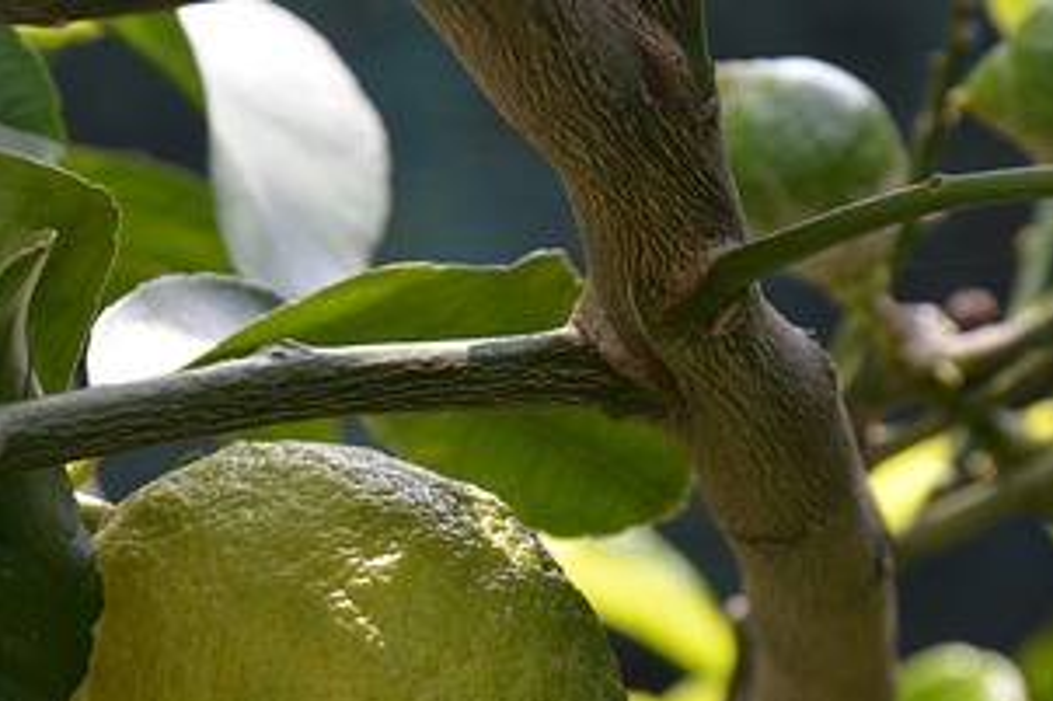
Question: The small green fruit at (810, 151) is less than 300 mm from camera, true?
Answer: No

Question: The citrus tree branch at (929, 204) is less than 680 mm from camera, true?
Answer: Yes

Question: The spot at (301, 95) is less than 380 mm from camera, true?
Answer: No

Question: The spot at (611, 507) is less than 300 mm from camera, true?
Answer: No

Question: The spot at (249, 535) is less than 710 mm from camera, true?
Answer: Yes

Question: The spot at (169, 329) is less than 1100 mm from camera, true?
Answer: Yes

